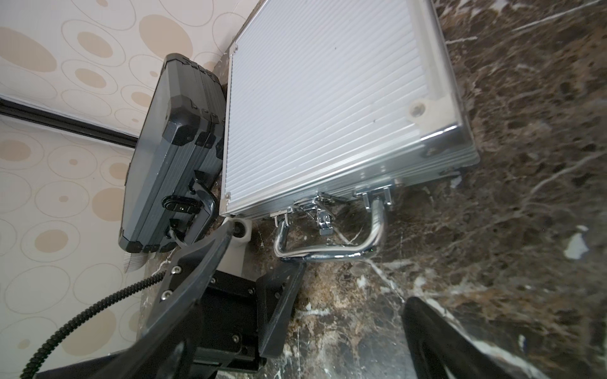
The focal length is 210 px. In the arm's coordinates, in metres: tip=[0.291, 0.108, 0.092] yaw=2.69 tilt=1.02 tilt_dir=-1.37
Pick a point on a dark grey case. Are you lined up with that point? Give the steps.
Dark grey case: at (178, 155)
Spot straight below the gripper: (385, 288)
Error right in the picture ≈ -0.265 m
Error up in the picture ≈ 0.152 m
Picture right, in the arm's axes = (cos(yaw), sin(yaw)) = (cos(2.69), sin(2.69)) = (-0.900, 0.436)
Picture up, in the arm's axes = (-sin(yaw), cos(yaw)) = (-0.436, -0.900)
Move = error right × picture right + error up × picture up = -0.265 × (-0.900, 0.436) + 0.152 × (-0.436, -0.900) = (0.172, -0.252) m
New position = tip + move = (0.291, 0.108) + (0.172, -0.252) = (0.463, -0.144) m
Length of the move = √(0.172² + (-0.252)²) = 0.305 m
Lined up (within 0.02 m)? 0.305 ≥ 0.02, so no
